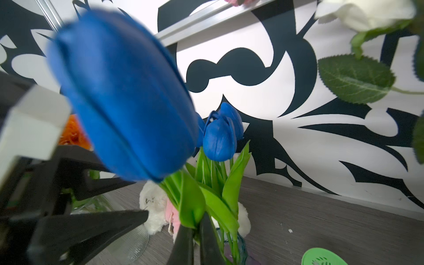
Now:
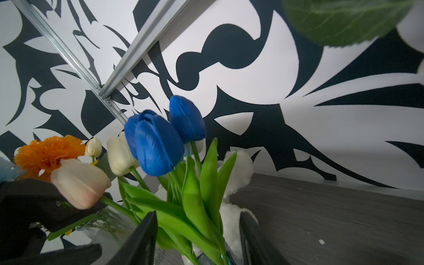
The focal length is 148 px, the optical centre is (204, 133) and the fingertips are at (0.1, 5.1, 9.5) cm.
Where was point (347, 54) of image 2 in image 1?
[327, 95]
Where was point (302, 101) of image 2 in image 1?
[290, 122]
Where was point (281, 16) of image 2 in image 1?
[289, 56]
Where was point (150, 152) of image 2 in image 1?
[222, 143]
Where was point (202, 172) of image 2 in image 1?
[237, 166]
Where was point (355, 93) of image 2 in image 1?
[327, 124]
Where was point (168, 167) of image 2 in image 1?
[230, 156]
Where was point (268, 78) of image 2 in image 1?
[268, 98]
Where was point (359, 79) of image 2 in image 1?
[331, 115]
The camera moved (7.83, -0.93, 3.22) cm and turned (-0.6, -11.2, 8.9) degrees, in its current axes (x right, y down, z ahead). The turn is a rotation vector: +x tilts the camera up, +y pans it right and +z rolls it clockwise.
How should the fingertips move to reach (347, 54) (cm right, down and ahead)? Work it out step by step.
Match in image 1: (327, 95)
Lens distortion: small
Without the rotation = (327, 95) rotated by (0.6, 11.2, -8.9) degrees = (377, 60)
Disparity in x = 377 - 347 = 30 px
Pixels from centre = 377 - 204 = 173 px
Depth = (focal length × move right - pixels from centre × move ahead) / disparity = (148 × 7.83 - 173 × 3.22) / 30 = (1158.84 - 557.06) / 30 = 601.78 / 30 = 20.1 cm
Right of the camera ≈ 19.5 cm
Down from the camera ≈ -10.0 cm
From the fingertips = (right, down, depth) - fingertips = (19.5, -10.0, 20.1) - (0.1, 5.1, 9.5) = (19.4, -15.1, 10.6) cm
Between the fingers? no
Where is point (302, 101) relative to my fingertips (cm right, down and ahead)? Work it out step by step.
Match in image 1: (290, 122)
Lens distortion: small
Without the rotation = (290, 122) rotated by (0.6, 11.2, -8.9) degrees = (331, 101)
Disparity in x = 331 - 302 = 29 px
Pixels from centre = 331 - 204 = 127 px
Depth = (focal length × move right - pixels from centre × move ahead) / disparity = (148 × 7.83 - 127 × 3.22) / 29 = (1158.84 - 408.94) / 29 = 749.9 / 29 = 25.9 cm
Right of the camera ≈ 17.2 cm
Down from the camera ≈ -5.2 cm
From the fingertips = (right, down, depth) - fingertips = (17.2, -5.2, 25.9) - (0.1, 5.1, 9.5) = (17.1, -10.3, 16.4) cm
Between the fingers? no
